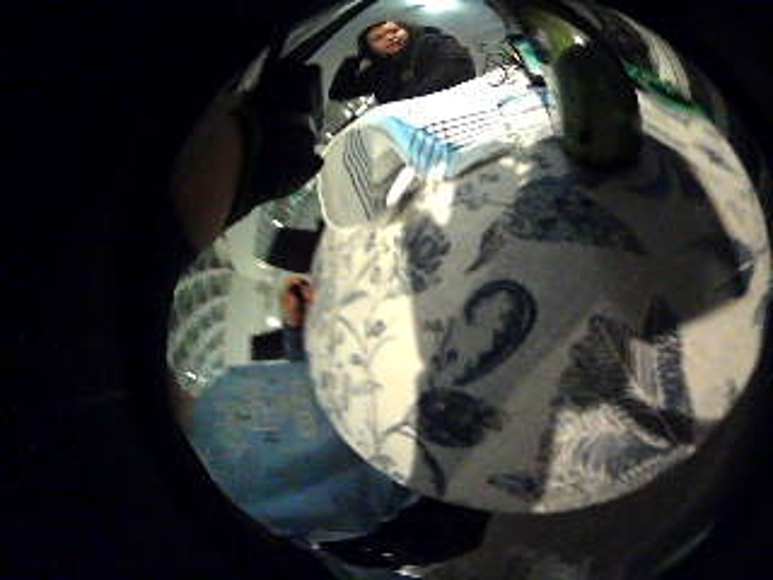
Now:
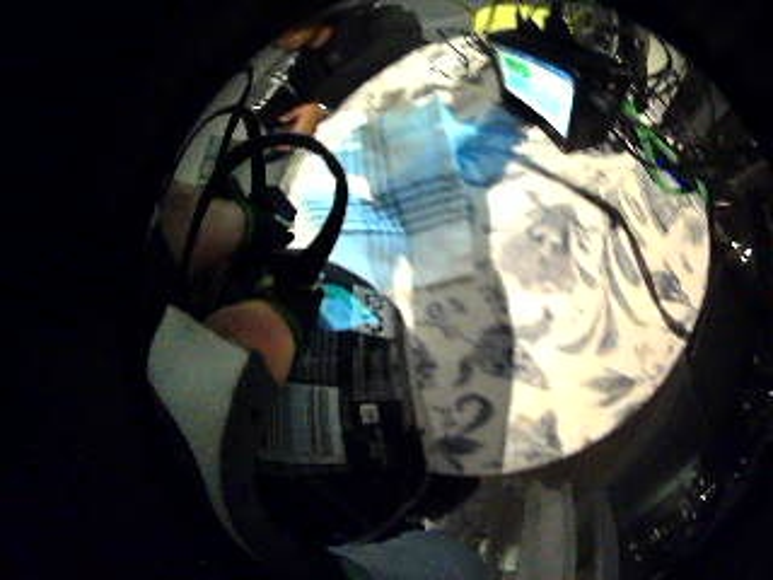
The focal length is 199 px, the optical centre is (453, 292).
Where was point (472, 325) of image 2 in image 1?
[498, 193]
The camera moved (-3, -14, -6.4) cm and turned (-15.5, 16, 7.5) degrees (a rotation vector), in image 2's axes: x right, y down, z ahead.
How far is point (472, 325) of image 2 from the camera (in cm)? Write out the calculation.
Match in image 1: (498, 193)
Lens distortion: too large to triangulate
Depth by eye ≈ 17.7 cm
